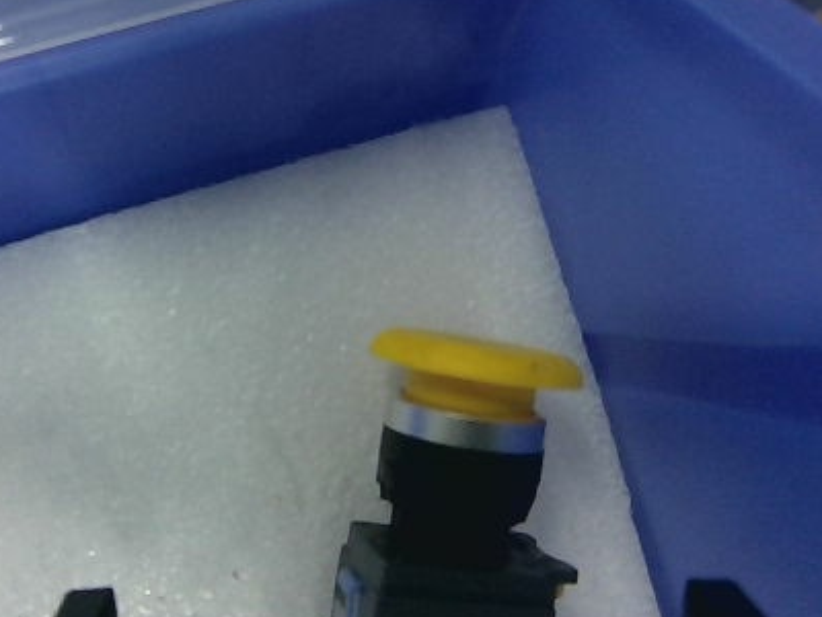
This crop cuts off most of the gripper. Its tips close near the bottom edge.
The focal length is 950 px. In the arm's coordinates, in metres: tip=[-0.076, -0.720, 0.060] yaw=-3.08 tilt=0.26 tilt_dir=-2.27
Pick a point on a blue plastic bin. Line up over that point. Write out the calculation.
Blue plastic bin: at (759, 196)
Spot straight below the gripper: (394, 613)
Gap right in the picture ≈ 0.043 m
Gap up in the picture ≈ 0.064 m
Picture right, in the arm's axes = (cos(yaw), sin(yaw)) = (cos(-3.08), sin(-3.08)) = (-0.998, -0.062)
Picture up, in the arm's axes = (-sin(yaw), cos(yaw)) = (0.062, -0.998)
Move = gap right · picture right + gap up · picture up = 0.043 · (-0.998, -0.062) + 0.064 · (0.062, -0.998) = (-0.039, -0.067) m
Goal = tip + move = (-0.076, -0.720) + (-0.039, -0.067) = (-0.115, -0.787) m
Length of the move = √((-0.039)² + (-0.067)²) = 0.078 m
Already lined up (within 0.02 m)? 0.078 ≥ 0.02, so no
